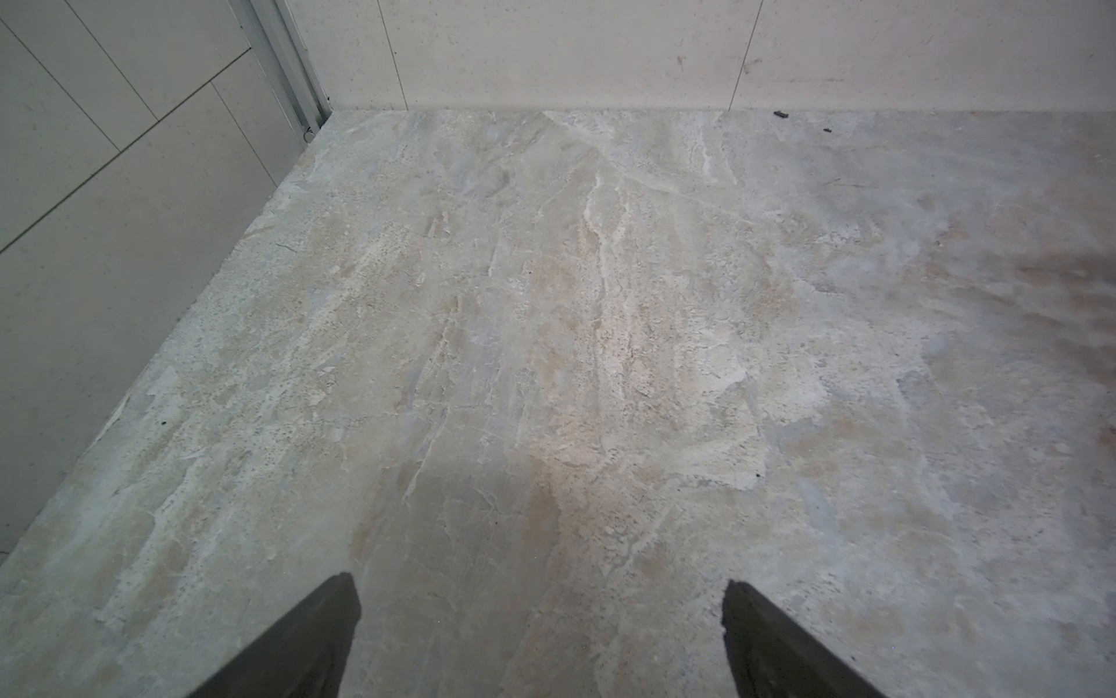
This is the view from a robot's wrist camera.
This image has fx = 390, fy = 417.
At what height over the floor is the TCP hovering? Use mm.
55

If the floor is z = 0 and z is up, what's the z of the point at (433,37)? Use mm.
40

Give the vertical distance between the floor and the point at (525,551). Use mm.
0

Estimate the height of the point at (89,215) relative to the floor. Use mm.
30

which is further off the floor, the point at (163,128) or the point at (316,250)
point at (163,128)

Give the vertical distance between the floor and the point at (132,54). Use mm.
73

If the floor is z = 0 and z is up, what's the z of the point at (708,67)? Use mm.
20

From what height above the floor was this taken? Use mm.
162

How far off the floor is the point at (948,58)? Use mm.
23

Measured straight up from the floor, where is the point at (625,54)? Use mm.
28

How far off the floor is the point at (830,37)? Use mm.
37

